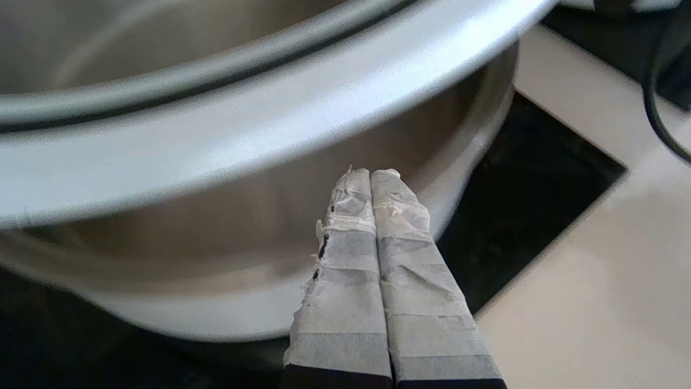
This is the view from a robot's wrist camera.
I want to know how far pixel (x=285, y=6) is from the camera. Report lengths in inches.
14.7 in
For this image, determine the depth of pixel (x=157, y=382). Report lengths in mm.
238 mm
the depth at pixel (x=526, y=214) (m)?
0.316 m
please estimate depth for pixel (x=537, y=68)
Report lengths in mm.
393 mm
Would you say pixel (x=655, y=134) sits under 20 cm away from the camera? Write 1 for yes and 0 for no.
0
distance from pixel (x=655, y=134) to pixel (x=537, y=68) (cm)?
11.2 cm
